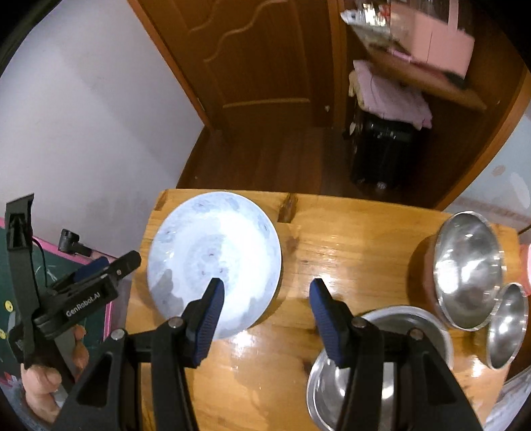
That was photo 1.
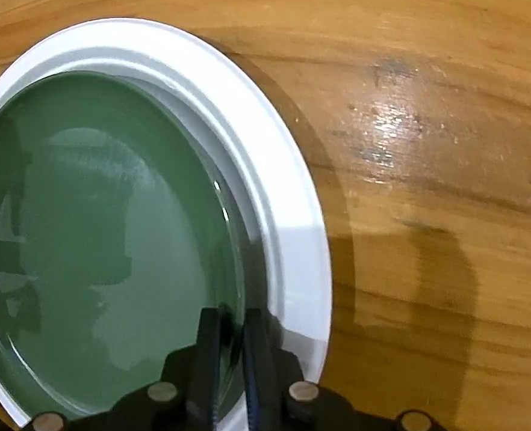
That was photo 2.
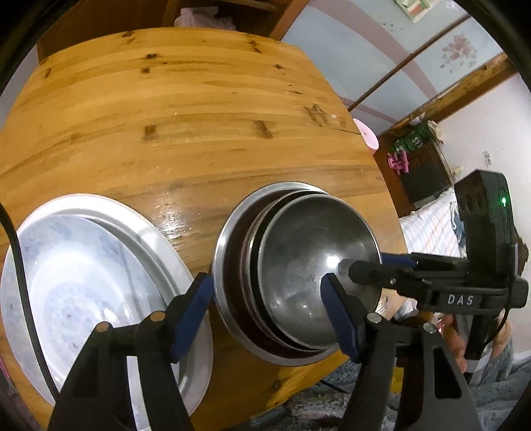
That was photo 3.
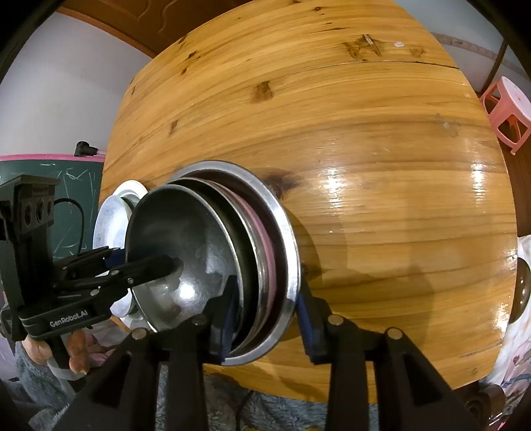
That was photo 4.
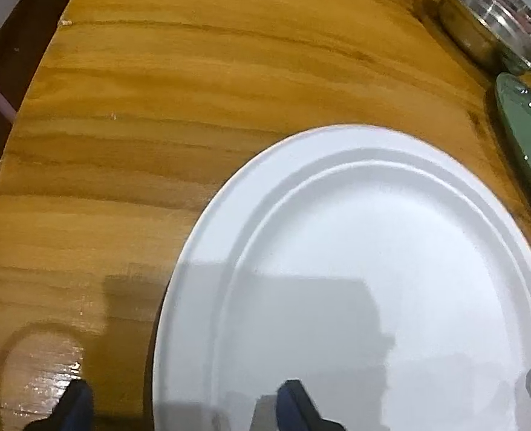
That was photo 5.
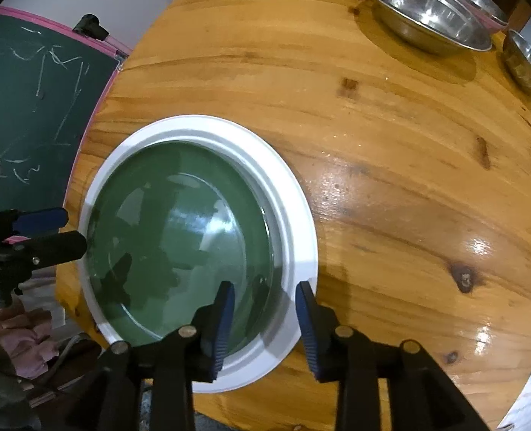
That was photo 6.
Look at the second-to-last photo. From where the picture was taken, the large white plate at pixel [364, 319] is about 149 millimeters away.
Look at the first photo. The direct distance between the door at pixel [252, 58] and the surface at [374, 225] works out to 1017 millimeters.
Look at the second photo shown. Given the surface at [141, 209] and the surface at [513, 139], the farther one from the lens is the surface at [141, 209].
